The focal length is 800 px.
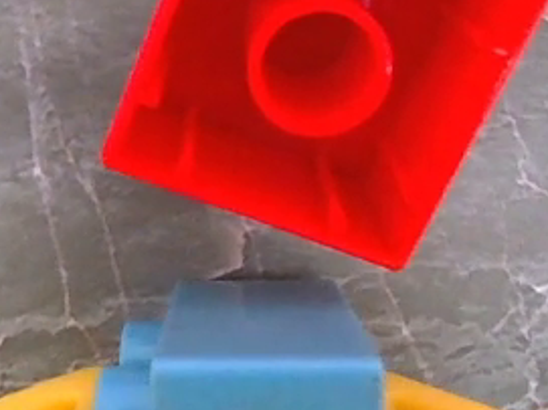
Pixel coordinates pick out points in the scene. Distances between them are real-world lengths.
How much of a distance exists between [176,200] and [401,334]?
33 millimetres

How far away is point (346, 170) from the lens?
88 millimetres

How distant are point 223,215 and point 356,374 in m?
0.033

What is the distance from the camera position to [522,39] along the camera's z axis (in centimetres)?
6.9

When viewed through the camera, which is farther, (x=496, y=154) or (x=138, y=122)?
(x=496, y=154)

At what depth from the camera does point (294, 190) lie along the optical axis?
81 mm

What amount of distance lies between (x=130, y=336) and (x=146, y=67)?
0.031 meters

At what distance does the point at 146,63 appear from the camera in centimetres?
7.0

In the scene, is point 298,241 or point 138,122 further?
point 298,241

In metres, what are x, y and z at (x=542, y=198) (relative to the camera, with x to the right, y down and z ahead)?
(0.034, -0.001, 0.105)

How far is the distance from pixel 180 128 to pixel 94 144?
0.016m

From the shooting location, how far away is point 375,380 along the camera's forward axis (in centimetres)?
6.9

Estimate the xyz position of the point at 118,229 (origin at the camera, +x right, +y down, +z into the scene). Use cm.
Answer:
(-1.9, 0.3, 9.4)

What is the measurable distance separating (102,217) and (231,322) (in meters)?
0.024

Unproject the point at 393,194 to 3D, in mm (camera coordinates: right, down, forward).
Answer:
(12, -1, 80)

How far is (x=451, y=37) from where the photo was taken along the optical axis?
7.6 cm

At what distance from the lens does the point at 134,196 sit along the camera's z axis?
0.309 feet

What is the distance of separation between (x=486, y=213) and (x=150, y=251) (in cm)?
4.3

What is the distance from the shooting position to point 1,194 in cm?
9.1

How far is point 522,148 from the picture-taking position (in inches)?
4.07

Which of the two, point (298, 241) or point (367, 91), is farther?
point (298, 241)
